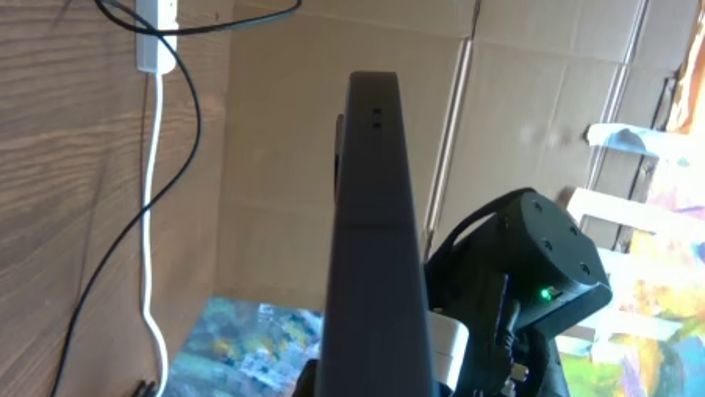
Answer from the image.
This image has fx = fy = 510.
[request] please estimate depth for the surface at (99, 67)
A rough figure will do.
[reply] 46 centimeters, roughly.
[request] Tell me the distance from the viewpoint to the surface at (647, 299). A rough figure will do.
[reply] 111 centimeters.
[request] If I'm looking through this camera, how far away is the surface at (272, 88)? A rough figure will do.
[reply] Roughly 99 centimeters from the viewpoint.
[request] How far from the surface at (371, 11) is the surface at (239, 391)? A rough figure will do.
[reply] Roughly 87 centimeters.
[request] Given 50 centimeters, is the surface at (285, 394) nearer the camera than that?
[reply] No.
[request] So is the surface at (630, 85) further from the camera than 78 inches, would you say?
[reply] No.
